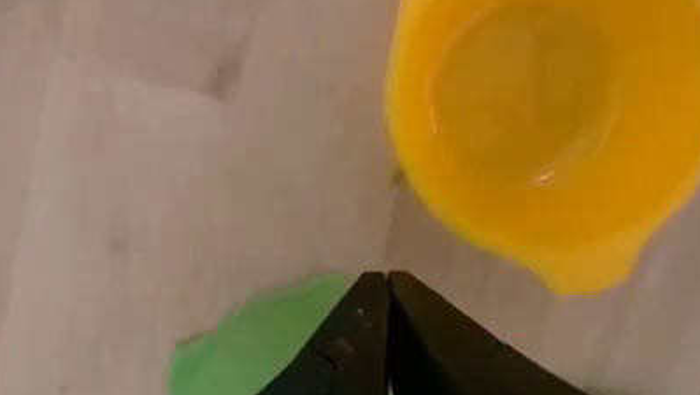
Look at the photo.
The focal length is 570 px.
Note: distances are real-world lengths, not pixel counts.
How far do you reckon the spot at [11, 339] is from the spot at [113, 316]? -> ~29 mm
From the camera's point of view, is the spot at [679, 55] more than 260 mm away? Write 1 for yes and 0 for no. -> 0
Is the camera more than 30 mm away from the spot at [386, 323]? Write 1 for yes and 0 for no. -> 1
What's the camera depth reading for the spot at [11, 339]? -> ~151 mm
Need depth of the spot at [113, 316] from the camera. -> ~151 mm
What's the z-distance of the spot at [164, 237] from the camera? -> ~148 mm
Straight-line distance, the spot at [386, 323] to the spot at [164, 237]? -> ~87 mm
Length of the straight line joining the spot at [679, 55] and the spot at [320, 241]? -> ~95 mm
